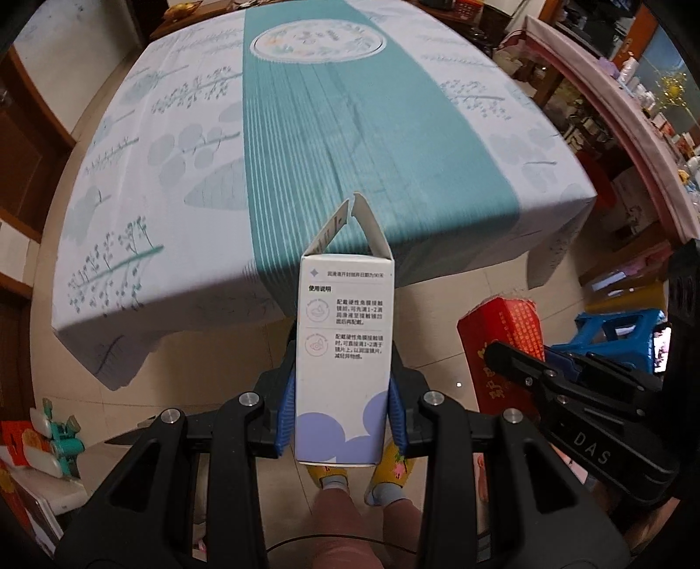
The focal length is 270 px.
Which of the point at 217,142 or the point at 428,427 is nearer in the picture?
the point at 428,427

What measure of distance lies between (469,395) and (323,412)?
88.5 cm

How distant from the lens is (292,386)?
0.10 m

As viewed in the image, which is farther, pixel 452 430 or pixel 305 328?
pixel 305 328

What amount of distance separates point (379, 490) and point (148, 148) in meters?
0.93

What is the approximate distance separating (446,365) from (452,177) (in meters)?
0.75

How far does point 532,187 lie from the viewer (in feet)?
0.73

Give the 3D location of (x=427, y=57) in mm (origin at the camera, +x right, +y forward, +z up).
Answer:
(126, 292, 330)

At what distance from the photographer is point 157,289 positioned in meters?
0.17

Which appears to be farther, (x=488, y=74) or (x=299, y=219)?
(x=488, y=74)

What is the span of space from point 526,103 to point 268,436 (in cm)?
48.7

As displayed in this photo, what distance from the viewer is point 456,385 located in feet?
2.60

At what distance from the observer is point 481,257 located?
274 millimetres

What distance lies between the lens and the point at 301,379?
0.10 metres

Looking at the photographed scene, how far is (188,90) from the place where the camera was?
248 mm

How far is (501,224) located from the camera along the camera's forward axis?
0.22 meters

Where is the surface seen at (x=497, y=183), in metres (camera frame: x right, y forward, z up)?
(0.149, 0.220, 0.091)
